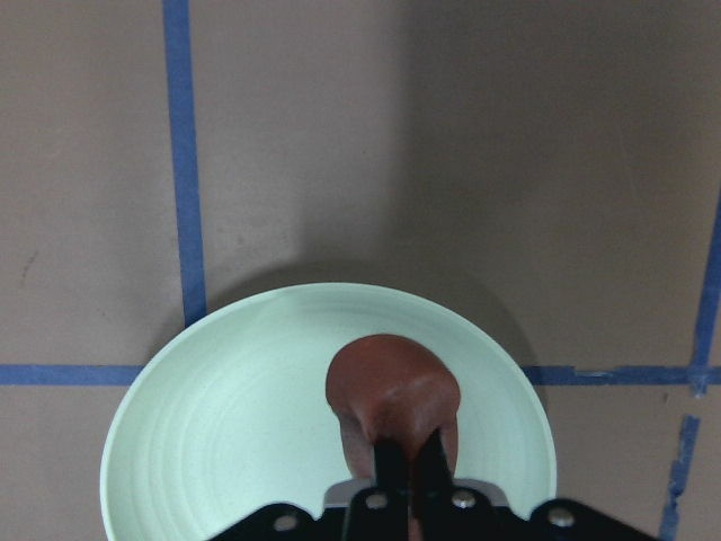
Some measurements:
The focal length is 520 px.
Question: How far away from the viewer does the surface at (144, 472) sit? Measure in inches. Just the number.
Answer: 9.1

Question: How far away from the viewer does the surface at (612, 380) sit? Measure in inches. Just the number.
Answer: 9.9

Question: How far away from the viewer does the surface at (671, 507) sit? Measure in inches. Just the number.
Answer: 10.6

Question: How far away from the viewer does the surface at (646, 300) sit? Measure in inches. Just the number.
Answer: 9.5

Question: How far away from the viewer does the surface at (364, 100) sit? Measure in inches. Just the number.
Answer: 8.5

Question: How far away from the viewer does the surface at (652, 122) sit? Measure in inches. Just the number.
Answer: 8.8

